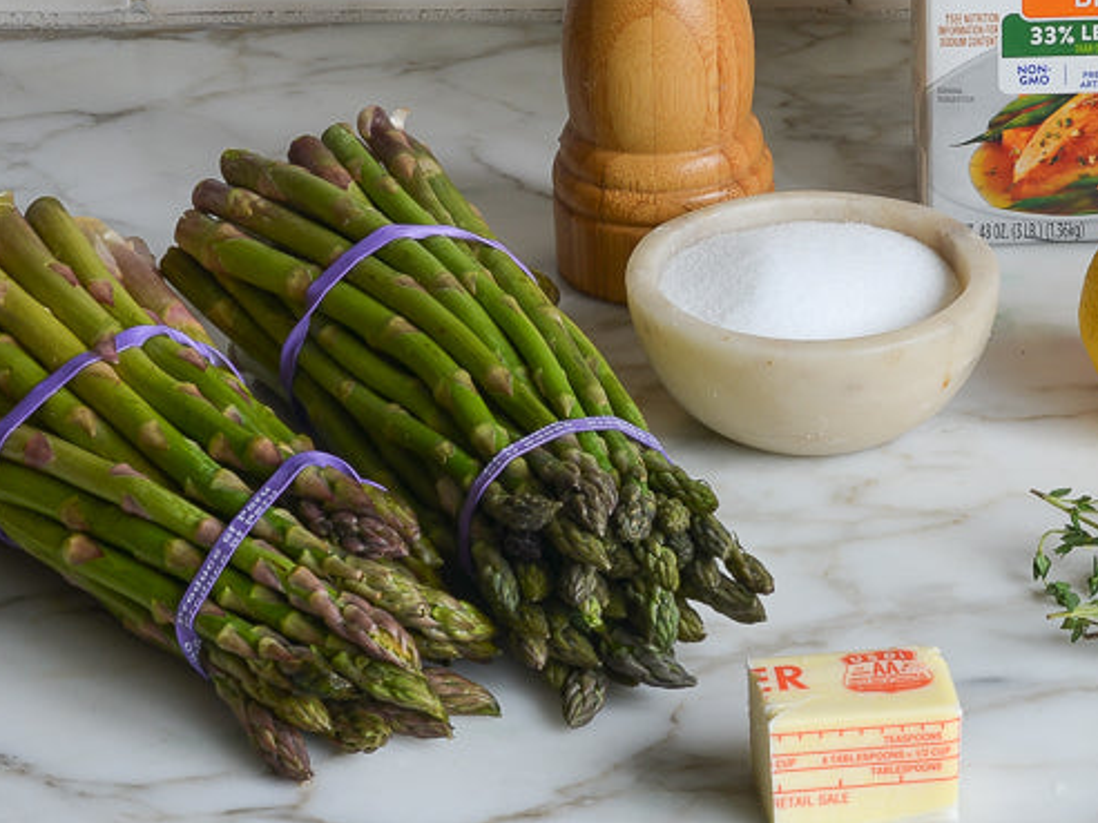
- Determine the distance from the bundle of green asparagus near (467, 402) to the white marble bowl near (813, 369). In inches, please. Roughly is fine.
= 4
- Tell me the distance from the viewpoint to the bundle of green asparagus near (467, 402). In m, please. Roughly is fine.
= 0.97
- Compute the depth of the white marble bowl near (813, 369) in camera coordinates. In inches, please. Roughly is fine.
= 40
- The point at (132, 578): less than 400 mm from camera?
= no
